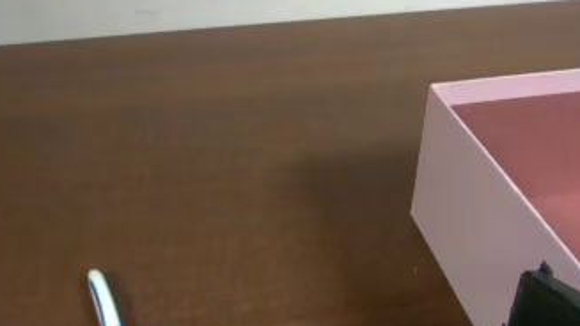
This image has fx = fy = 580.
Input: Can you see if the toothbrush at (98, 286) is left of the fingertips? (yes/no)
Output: yes
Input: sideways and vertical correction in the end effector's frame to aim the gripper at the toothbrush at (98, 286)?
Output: left 7.2 centimetres / down 14.9 centimetres
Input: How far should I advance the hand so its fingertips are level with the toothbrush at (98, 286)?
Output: 16.0 centimetres
